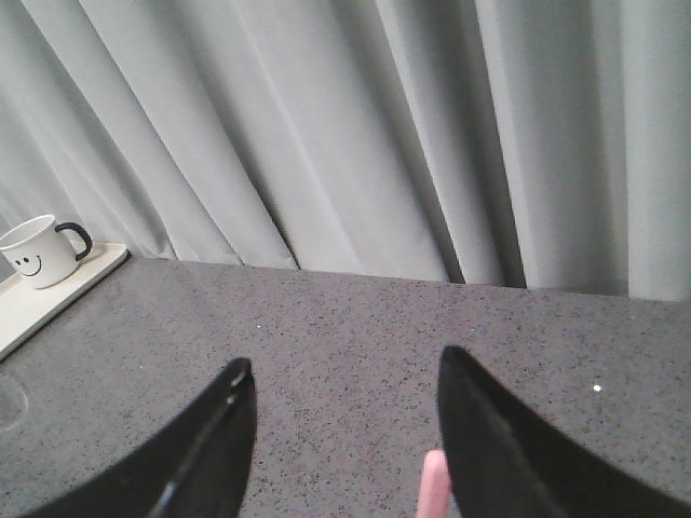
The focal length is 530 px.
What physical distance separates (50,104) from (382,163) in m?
0.463

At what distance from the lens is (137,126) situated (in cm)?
61.5

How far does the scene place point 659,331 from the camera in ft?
1.332

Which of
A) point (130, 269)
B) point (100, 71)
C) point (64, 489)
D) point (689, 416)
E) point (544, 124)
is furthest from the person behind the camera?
point (130, 269)

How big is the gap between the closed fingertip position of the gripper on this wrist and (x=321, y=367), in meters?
0.386

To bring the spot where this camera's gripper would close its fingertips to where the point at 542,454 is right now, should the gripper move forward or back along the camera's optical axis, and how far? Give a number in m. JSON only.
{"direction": "back", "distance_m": 0.044}

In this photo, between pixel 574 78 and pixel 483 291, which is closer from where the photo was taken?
pixel 574 78

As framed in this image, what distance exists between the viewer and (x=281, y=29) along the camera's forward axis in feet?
1.458

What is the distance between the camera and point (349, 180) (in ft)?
1.669

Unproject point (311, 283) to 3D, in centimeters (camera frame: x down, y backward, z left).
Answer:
(4.3, -61.9, 3.6)

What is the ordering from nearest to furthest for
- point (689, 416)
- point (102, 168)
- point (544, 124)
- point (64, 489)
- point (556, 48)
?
1. point (689, 416)
2. point (556, 48)
3. point (544, 124)
4. point (64, 489)
5. point (102, 168)

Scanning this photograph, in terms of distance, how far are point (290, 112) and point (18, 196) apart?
65.4cm

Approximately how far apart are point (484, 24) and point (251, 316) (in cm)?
38.3

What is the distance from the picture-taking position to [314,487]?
391 millimetres

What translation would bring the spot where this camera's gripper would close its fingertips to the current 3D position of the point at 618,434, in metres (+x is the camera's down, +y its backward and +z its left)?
(0.091, -0.233, -0.177)

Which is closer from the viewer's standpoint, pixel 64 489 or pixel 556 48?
pixel 556 48

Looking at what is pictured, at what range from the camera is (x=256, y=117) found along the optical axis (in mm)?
548

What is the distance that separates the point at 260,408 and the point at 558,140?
1.109 feet

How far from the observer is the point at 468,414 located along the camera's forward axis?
9.5 centimetres

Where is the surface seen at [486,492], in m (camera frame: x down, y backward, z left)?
(0.040, -0.087, -0.023)

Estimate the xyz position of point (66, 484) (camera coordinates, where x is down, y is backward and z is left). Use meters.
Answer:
(0.211, -0.476, 0.245)

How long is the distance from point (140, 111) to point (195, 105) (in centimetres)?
9.1

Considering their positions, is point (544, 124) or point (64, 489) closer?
point (544, 124)

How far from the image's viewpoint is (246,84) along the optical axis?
0.527 meters

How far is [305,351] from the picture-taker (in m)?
0.522

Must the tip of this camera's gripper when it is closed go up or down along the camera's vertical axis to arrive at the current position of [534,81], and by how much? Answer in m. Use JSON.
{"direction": "up", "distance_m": 0.154}

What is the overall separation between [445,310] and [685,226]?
0.204 m
